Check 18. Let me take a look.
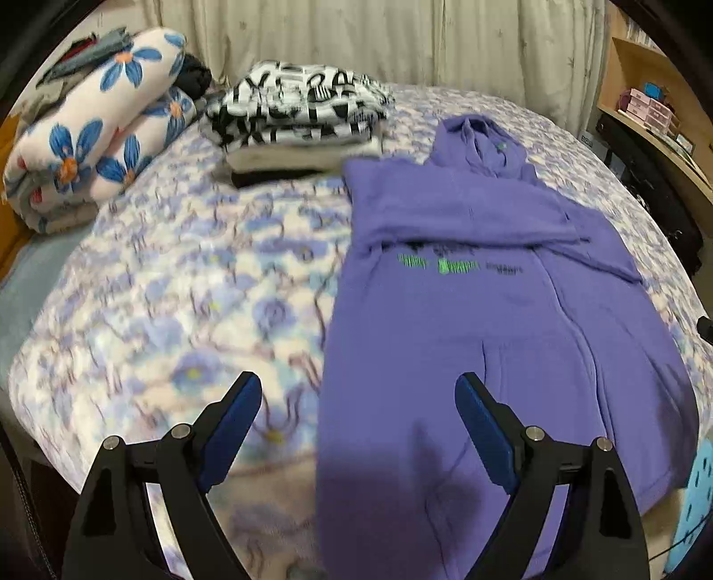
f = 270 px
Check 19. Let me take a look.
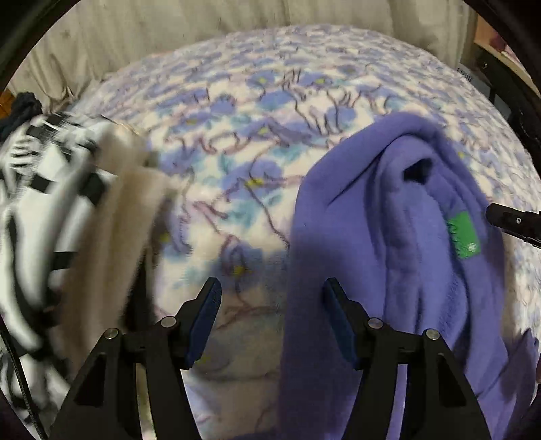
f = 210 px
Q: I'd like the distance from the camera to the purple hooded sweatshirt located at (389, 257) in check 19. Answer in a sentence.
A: The distance between the lens and the purple hooded sweatshirt located at (389, 257) in check 19 is 4.6 inches.
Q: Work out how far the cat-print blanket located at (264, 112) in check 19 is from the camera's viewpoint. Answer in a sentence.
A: The estimated depth of the cat-print blanket located at (264, 112) in check 19 from the camera is 8.6 inches.
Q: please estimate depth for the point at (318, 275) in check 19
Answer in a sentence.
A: Looking through the camera, the point at (318, 275) in check 19 is about 4.6 inches away.
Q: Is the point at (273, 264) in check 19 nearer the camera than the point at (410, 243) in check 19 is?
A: No
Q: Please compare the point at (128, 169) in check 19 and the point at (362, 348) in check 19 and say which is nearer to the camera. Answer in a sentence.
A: Depth-wise, of the point at (128, 169) in check 19 and the point at (362, 348) in check 19, the nearer is the point at (362, 348) in check 19.
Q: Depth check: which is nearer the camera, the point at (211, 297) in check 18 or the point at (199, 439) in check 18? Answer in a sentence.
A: Checking the point at (211, 297) in check 18 against the point at (199, 439) in check 18, the one with less depth is the point at (199, 439) in check 18.
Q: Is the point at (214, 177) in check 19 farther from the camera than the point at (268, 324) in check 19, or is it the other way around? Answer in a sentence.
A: Checking the point at (214, 177) in check 19 against the point at (268, 324) in check 19, the farther from the camera turns out to be the point at (214, 177) in check 19.
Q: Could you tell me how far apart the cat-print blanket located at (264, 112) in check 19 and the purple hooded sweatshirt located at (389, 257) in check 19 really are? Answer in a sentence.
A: The 3D distance between the cat-print blanket located at (264, 112) in check 19 and the purple hooded sweatshirt located at (389, 257) in check 19 comes to 8.1 inches.
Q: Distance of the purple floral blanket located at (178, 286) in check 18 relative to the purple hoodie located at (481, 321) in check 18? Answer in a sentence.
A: The straight-line distance between the purple hoodie located at (481, 321) in check 18 and the purple floral blanket located at (178, 286) in check 18 is 12.5 inches.
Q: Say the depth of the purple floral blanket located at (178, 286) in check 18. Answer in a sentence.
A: Relative to the camera, the purple floral blanket located at (178, 286) in check 18 sits at a depth of 10.5 inches.
